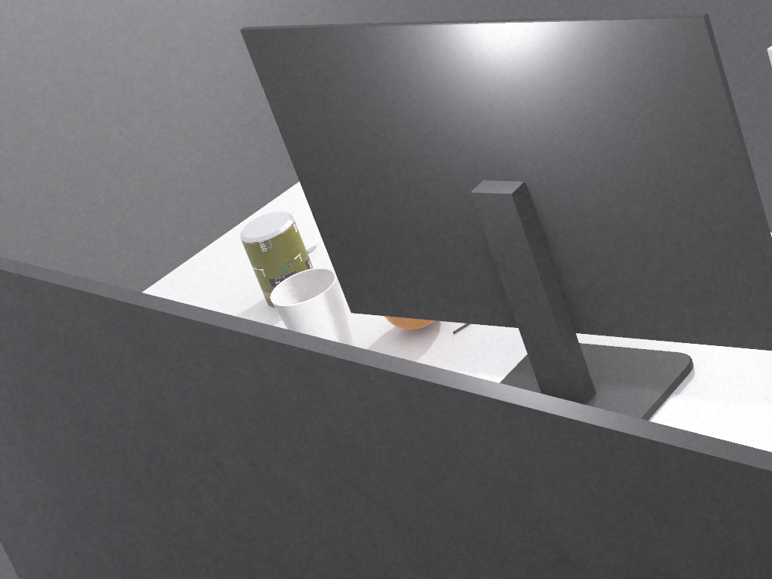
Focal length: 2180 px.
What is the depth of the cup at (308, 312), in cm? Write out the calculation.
True span ~ 7.6 cm
Endpoints: (282, 319), (343, 304)
Apparent span = sqrt((343 - 282)**2 + (319 - 304)**2) = 63 px
Depth = focal length * true span / apparent span = 2180 * 7.6 / 63 = 263.0 cm
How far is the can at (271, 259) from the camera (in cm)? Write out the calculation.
True span ~ 7.3 cm
Endpoints: (252, 268), (304, 246)
Apparent span = sqrt((304 - 252)**2 + (268 - 246)**2) = 56 px
Depth = focal length * true span / apparent span = 2180 * 7.3 / 56 = 284.2 cm
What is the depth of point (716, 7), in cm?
500.1
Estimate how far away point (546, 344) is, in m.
2.356
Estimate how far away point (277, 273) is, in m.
2.817
